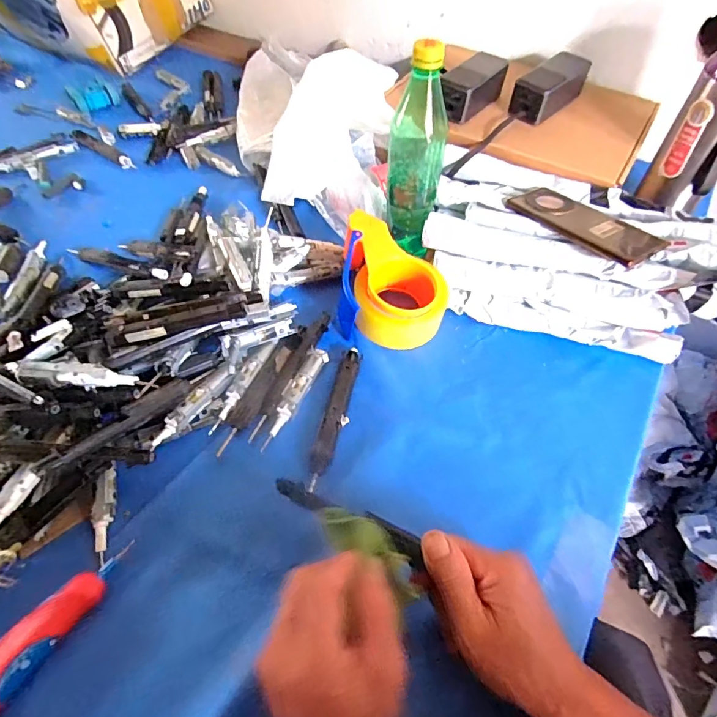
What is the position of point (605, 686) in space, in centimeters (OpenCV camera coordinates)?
(15.8, 20.9, 29.6)

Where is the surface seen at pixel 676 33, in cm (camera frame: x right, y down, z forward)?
(45.1, -46.2, 65.7)

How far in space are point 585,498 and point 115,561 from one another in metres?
0.405

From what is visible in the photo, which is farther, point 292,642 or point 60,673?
point 60,673

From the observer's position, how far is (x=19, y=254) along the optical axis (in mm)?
583

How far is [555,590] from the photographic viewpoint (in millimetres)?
364

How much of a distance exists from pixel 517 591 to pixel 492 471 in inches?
5.48

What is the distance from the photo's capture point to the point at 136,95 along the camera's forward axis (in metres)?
0.833

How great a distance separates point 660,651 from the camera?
0.877 m

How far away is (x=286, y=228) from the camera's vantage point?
62.6 cm

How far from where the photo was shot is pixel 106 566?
0.371 m

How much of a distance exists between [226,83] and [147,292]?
0.566 metres

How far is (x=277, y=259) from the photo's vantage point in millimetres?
555

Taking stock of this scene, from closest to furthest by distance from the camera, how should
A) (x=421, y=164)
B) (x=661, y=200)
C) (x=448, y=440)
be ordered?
(x=448, y=440)
(x=421, y=164)
(x=661, y=200)

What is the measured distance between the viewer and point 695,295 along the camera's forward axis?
46.1cm

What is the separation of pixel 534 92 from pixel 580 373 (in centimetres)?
40.2

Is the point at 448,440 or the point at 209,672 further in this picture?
the point at 448,440

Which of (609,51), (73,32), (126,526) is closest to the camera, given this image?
(126,526)

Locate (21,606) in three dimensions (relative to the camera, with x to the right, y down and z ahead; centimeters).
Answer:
(-27.5, 20.2, 37.7)

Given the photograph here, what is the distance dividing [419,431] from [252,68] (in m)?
0.707

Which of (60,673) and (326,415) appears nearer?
(60,673)

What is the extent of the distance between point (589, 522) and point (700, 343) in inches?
26.03

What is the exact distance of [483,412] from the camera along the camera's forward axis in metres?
0.471
